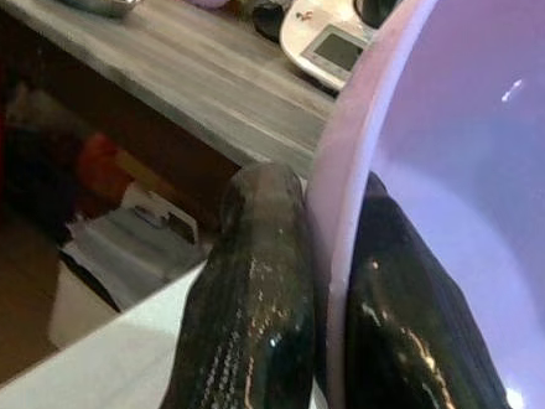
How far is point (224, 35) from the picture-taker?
877 mm

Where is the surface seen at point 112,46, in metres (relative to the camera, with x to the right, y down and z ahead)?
(-0.181, -0.178, 0.545)

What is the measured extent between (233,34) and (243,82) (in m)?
0.31

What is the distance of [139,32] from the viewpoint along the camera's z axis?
64.5 cm

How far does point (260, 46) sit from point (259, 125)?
45.0 cm

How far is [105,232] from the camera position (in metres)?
0.99

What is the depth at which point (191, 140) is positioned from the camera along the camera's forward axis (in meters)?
0.48

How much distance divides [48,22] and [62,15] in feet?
0.16

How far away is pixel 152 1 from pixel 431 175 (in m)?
0.85

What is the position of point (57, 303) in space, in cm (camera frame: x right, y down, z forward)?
(-44.0, 20.1, 102.8)

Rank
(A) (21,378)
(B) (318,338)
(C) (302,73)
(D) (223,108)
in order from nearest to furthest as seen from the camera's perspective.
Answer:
(B) (318,338)
(A) (21,378)
(D) (223,108)
(C) (302,73)

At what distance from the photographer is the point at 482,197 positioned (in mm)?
138

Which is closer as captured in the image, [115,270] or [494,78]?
[494,78]

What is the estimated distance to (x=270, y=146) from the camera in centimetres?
49.0

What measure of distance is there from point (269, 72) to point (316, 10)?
0.17 m

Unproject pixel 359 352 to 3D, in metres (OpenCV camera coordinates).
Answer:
(0.011, 0.018, 0.064)

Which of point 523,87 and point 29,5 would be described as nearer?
point 523,87

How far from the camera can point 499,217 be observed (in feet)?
0.46

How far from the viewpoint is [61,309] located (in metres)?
1.03

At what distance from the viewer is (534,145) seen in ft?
0.45

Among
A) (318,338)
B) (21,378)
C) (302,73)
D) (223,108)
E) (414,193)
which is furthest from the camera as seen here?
(302,73)

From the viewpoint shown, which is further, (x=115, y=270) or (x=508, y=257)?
(x=115, y=270)

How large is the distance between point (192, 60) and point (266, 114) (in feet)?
0.47
